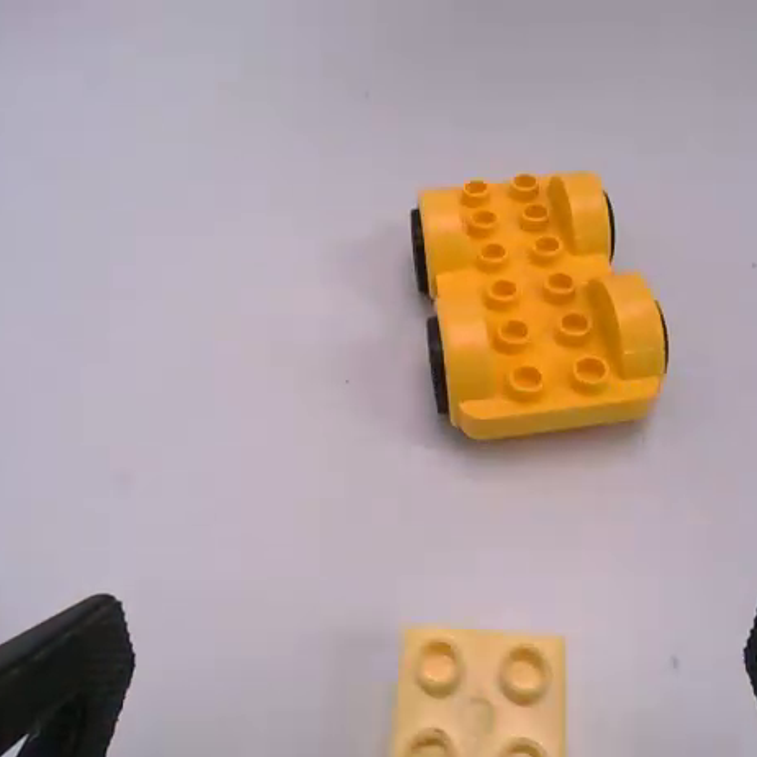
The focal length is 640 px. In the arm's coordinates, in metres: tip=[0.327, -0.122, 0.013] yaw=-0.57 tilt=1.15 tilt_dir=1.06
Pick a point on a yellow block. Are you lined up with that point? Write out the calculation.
Yellow block: pixel (480, 711)
Spot straight below the gripper: (462, 692)
Error right in the image ≈ 0.004 m
Error up in the image ≈ -0.004 m
Image right, in the arm's axes = (cos(yaw), sin(yaw)) = (cos(-0.57), sin(-0.57)) = (0.842, -0.540)
Image up, in the arm's axes = (-sin(yaw), cos(yaw)) = (0.540, 0.842)
Move = error right * image right + error up * image up = 0.004 * (0.842, -0.540) + (-0.004) * (0.540, 0.842) = (0.001, -0.006) m
Goal = tip + move = (0.327, -0.122) + (0.001, -0.006) = (0.328, -0.128) m
Length of the move = sqrt(0.001^2 + (-0.006)^2) = 0.006 m
Lined up (within 0.02 m)? 0.006 < 0.02, so yes
